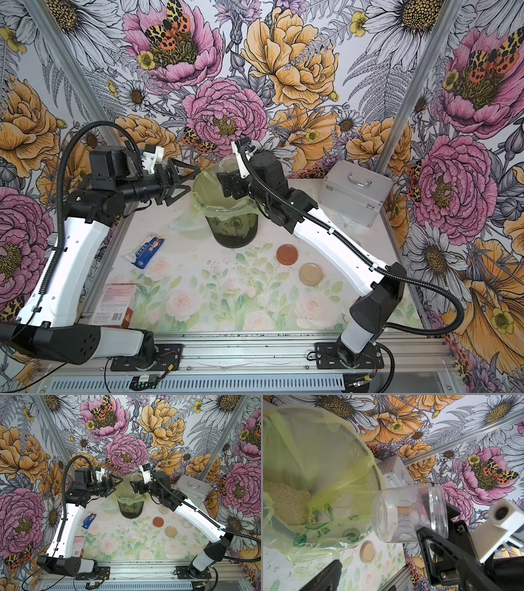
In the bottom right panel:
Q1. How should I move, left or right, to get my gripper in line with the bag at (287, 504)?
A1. left

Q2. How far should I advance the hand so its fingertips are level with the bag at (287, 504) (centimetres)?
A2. 22.1 centimetres

